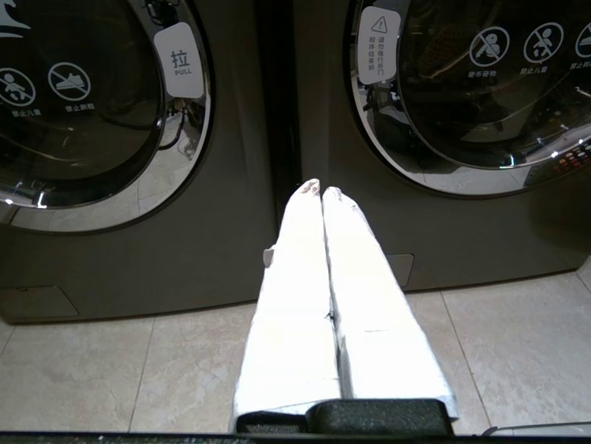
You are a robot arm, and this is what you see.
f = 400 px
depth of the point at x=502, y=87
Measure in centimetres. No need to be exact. 60
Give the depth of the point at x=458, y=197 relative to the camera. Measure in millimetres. 728
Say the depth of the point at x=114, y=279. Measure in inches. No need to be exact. 32
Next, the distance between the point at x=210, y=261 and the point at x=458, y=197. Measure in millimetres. 492
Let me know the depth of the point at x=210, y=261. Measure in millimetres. 817
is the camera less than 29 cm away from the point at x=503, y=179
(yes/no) No
